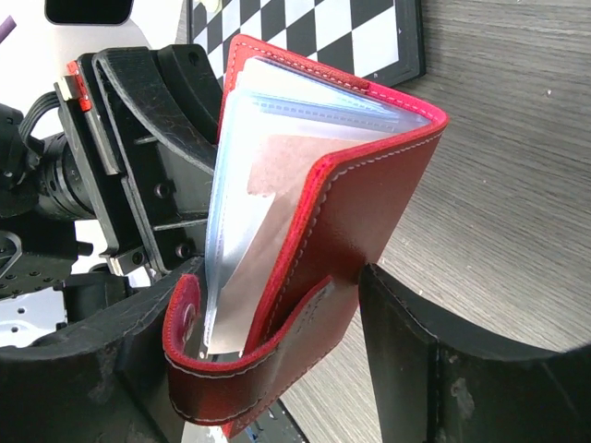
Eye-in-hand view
Which is closer to the manipulator's fingertips, the chessboard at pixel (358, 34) or the wallet? Format: JSON
Answer: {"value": "wallet"}
